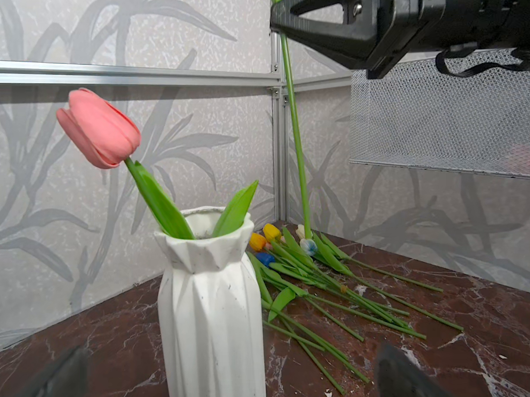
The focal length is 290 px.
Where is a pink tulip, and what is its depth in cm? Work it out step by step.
Position in the image: (98, 127)
Endpoints: (77, 147), (115, 108)
Apparent span = √((115 - 77)² + (147 - 108)²) = 54 px
Physical span ≈ 3.1 cm
Distance from the camera = focal length · physical span / apparent span = 290 · 3.1 / 54 = 16.6 cm
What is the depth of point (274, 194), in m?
0.921
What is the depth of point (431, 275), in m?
0.565
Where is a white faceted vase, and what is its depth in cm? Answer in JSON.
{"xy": [210, 296], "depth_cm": 19.3}
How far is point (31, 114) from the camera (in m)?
0.476
